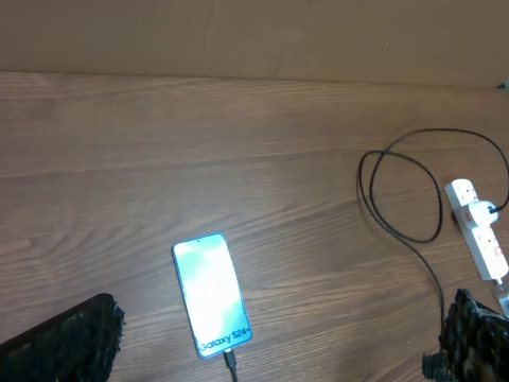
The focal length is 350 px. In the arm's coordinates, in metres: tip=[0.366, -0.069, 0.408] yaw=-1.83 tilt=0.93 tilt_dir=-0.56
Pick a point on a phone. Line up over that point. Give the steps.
Phone: at (211, 293)
Going straight down, the gripper lands at: (169, 335)
Offset right in the image ≈ 0.048 m
Offset up in the image ≈ 0.055 m
Image right, in the arm's axes = (cos(yaw), sin(yaw)) = (cos(-1.83), sin(-1.83)) = (-0.256, -0.967)
Image up, in the arm's axes = (-sin(yaw), cos(yaw)) = (0.967, -0.256)
Move = offset right * image right + offset up * image up = 0.048 * (-0.256, -0.967) + 0.055 * (0.967, -0.256) = (0.041, -0.060) m
Goal = tip + move = (0.366, -0.069) + (0.041, -0.060) = (0.407, -0.129) m
Distance to move = sqrt(0.041^2 + (-0.060)^2) = 0.073 m
Lined up before the move (within 0.02 m)? 0.073 >= 0.02, so no
